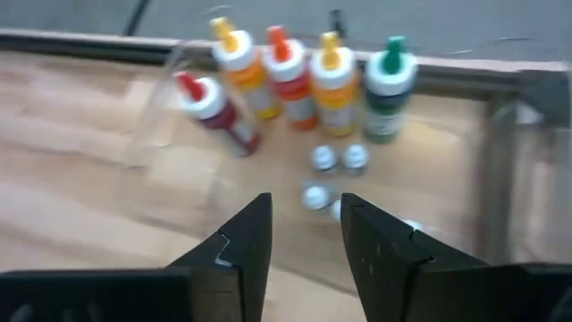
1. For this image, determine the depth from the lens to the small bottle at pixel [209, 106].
8.4 inches
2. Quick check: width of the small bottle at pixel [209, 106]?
1.1 inches
